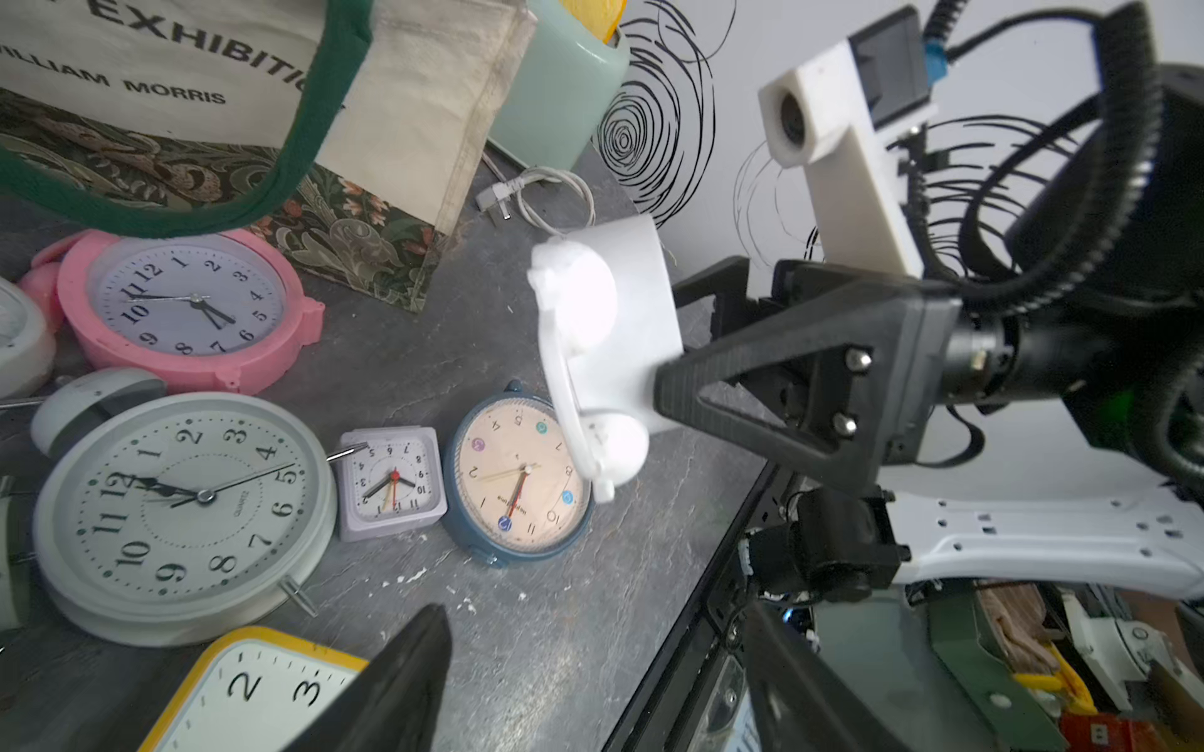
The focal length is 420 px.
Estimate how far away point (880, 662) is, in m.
0.53
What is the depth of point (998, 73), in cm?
44.3
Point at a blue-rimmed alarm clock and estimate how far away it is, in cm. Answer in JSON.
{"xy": [520, 507], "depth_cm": 31.2}
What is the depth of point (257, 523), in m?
0.21
